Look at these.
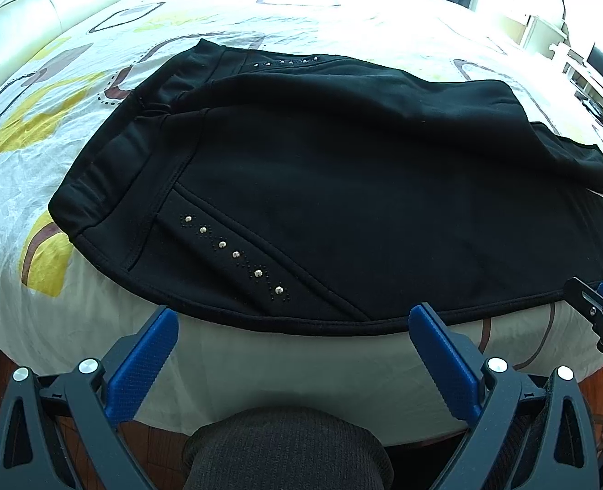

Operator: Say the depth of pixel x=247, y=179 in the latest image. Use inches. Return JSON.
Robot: {"result_in": 8.0}
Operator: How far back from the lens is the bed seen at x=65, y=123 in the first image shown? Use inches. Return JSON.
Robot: {"result_in": 10.0}
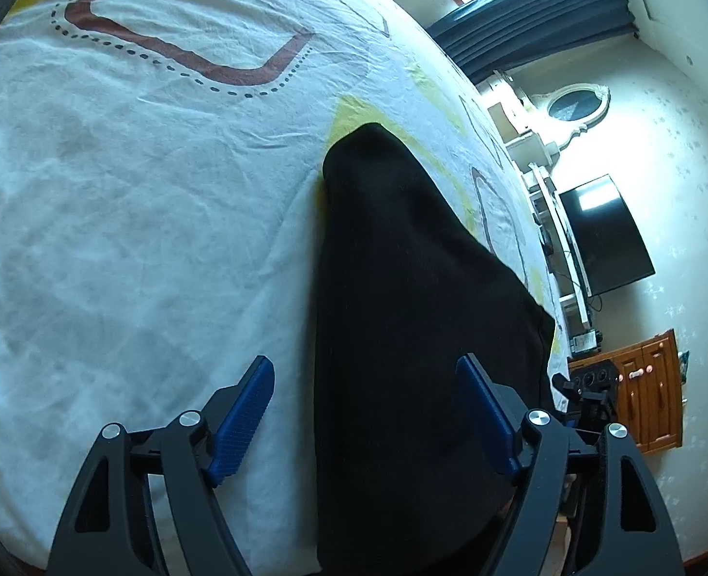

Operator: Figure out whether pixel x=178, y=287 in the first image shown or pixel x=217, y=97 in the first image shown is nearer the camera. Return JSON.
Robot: {"result": "pixel x=178, y=287 in the first image shown"}
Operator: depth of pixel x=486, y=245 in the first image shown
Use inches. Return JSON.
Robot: {"result_in": 7.6}
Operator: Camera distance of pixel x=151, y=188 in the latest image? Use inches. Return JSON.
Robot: {"result_in": 4.0}
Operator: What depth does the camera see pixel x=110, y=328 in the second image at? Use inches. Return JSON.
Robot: {"result_in": 3.1}
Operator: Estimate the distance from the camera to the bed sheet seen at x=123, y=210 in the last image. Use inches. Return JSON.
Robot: {"result_in": 3.6}
